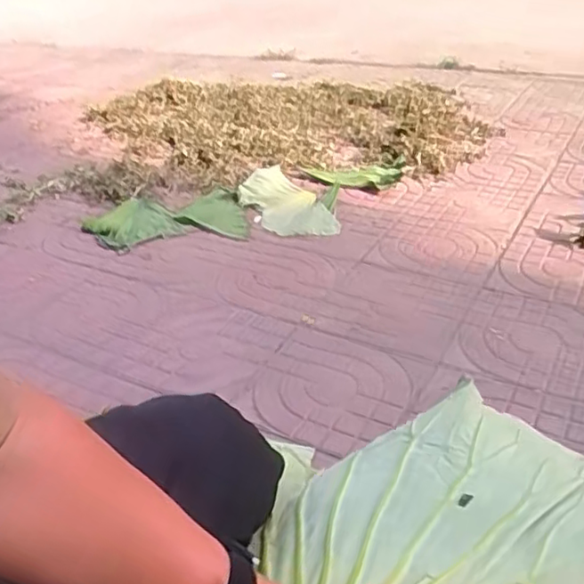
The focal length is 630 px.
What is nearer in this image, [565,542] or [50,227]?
[565,542]

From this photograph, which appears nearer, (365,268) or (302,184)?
(365,268)

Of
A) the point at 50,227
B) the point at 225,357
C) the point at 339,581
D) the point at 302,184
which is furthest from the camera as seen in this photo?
the point at 302,184

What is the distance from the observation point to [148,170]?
2007 millimetres

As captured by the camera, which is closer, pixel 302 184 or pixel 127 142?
pixel 302 184

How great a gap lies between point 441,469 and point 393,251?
104.5 centimetres

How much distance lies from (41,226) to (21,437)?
5.155 feet

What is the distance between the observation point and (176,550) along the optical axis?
1.173 ft

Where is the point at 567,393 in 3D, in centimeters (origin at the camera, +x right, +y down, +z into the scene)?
(49.3, 18.2, 111.9)

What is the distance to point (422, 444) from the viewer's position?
64.5cm

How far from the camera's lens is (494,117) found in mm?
2453

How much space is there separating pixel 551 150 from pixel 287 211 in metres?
0.955

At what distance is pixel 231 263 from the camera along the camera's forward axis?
1.582 metres

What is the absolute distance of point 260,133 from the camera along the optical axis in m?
2.182

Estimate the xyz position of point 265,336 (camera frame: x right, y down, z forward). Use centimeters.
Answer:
(-5.5, 9.3, 131.9)

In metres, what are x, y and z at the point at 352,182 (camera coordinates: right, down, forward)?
(0.183, -0.334, 1.903)

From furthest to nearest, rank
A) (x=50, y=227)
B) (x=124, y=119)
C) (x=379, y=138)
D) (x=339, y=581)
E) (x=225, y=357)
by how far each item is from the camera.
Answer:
(x=124, y=119) > (x=379, y=138) > (x=50, y=227) > (x=225, y=357) > (x=339, y=581)

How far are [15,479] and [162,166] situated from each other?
6.168 feet

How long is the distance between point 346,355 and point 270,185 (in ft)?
2.711

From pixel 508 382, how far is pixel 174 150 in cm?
147.4

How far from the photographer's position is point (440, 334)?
1.299 m

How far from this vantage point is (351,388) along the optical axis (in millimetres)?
1167

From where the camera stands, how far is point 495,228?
5.435 ft
